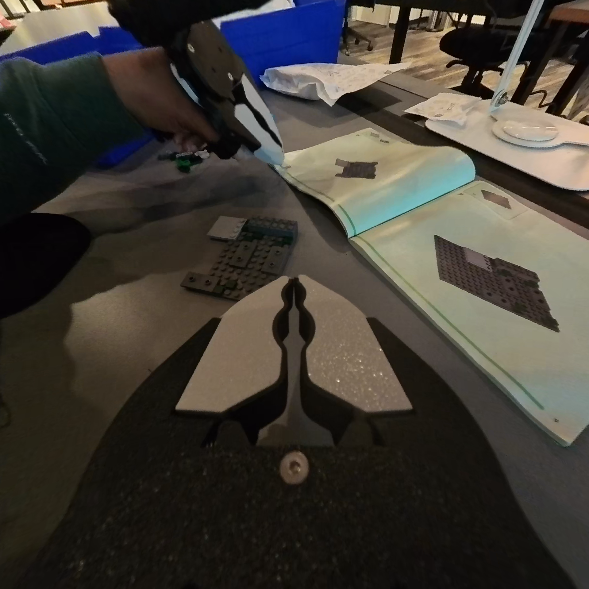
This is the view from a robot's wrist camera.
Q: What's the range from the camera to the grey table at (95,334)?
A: About 0.199 m.
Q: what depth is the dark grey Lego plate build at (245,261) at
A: About 0.228 m.
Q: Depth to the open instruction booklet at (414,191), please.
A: About 0.257 m.
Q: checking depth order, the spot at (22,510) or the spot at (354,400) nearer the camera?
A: The spot at (354,400).
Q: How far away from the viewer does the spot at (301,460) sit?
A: About 0.051 m.
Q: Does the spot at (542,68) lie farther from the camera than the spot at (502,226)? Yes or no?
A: Yes.
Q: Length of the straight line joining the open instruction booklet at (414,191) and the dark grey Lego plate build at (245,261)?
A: About 0.189 m.
